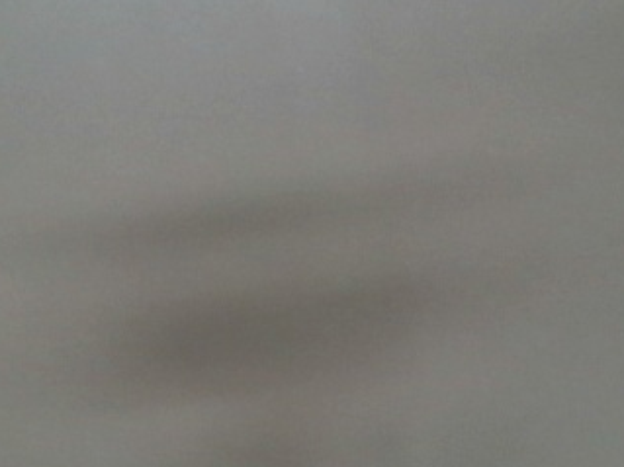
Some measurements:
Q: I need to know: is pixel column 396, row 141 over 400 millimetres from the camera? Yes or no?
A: yes
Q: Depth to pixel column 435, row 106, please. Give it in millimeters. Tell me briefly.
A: Approximately 582 millimetres.
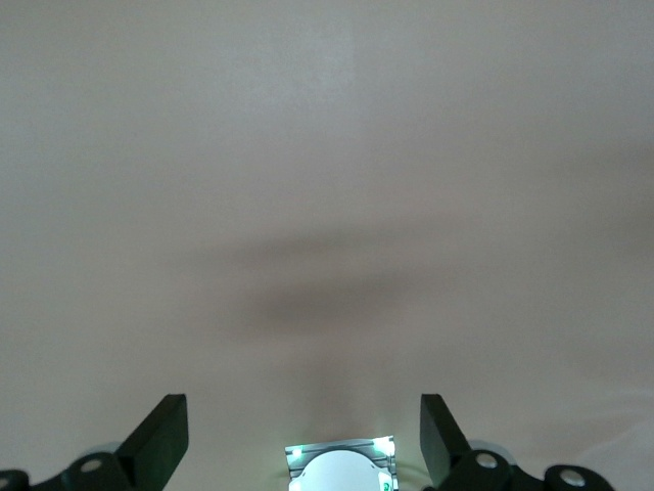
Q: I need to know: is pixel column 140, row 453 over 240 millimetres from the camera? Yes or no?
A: no
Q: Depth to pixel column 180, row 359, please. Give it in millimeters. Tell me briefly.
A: Approximately 653 millimetres.
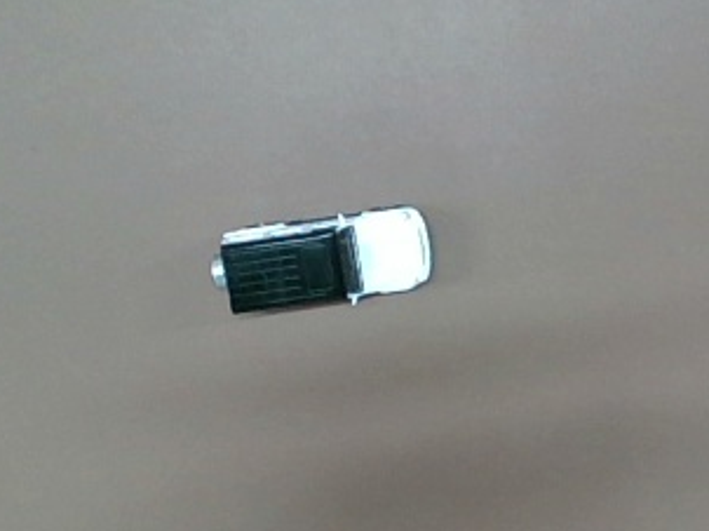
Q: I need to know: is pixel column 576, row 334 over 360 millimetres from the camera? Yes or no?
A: yes
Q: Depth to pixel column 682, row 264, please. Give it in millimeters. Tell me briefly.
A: Approximately 571 millimetres.
